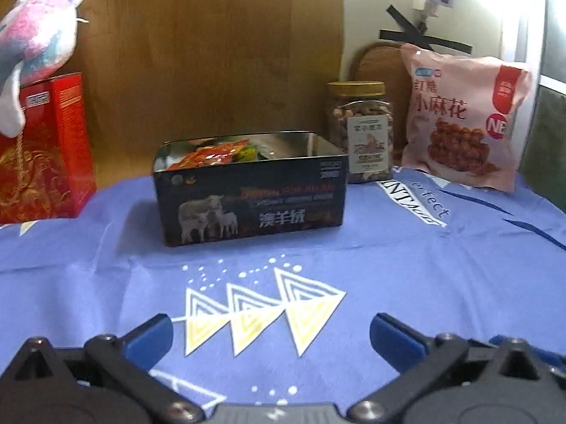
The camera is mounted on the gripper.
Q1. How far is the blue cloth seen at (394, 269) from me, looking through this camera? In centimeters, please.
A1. That's 29.1 cm.

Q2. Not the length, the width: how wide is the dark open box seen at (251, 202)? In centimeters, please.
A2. I'd say 20.0 cm.

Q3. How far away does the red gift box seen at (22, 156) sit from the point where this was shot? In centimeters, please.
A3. Roughly 30.8 cm from the viewpoint.

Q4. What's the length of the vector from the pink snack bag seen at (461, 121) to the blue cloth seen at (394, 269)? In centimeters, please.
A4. roughly 31.2 cm

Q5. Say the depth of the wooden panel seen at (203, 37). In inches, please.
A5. It's about 15.3 in away.

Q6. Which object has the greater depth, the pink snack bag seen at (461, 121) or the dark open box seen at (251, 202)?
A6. The pink snack bag, I'd say.

